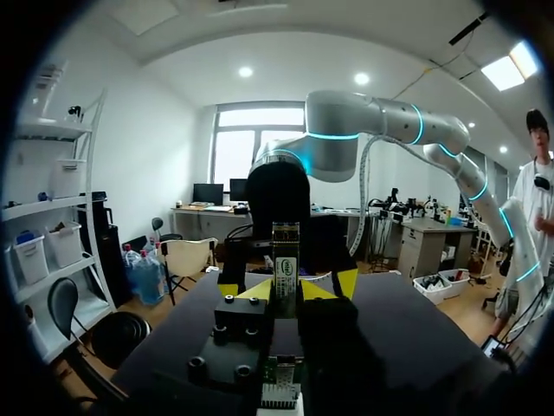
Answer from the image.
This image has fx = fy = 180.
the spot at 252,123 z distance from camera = 2.92m
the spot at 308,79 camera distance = 2.00m
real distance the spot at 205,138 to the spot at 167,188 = 1.22m
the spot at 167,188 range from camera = 2.27m
